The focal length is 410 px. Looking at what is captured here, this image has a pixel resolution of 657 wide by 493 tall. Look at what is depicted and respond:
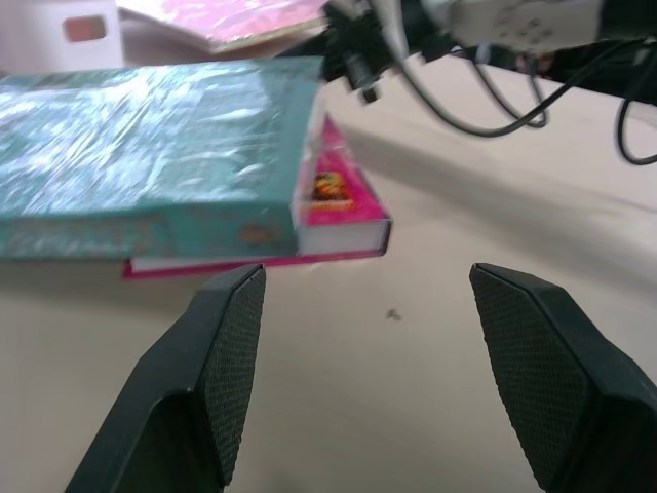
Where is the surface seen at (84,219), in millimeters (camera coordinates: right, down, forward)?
(-101, -12, 165)

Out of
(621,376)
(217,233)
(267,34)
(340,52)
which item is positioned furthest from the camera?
(267,34)

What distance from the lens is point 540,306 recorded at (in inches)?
2.87

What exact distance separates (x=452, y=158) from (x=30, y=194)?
0.947ft

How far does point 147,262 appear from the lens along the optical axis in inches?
8.13

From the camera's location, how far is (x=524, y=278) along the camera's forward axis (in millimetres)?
84

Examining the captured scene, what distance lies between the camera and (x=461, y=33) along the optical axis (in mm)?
281

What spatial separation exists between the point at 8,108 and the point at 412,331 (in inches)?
10.17

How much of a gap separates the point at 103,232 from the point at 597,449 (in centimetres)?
17.8

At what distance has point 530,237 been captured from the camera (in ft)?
0.88

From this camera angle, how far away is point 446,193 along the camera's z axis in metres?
0.30

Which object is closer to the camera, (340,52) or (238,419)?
(238,419)

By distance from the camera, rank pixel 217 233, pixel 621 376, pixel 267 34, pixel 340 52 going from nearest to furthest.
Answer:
pixel 621 376, pixel 217 233, pixel 340 52, pixel 267 34

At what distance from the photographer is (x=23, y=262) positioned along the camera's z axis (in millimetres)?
202

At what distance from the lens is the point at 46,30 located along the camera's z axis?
0.33 m

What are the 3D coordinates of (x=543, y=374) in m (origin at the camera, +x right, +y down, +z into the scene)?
(0.037, 0.022, 0.069)

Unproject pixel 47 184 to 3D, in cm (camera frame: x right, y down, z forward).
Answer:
(-12.7, -2.9, 17.9)

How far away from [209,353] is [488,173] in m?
0.31

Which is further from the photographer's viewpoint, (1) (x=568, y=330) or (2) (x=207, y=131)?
(2) (x=207, y=131)

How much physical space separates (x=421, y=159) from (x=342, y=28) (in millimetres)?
117

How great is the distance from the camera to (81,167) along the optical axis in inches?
7.36

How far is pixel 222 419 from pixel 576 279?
0.792 feet

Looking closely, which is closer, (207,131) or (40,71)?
(207,131)
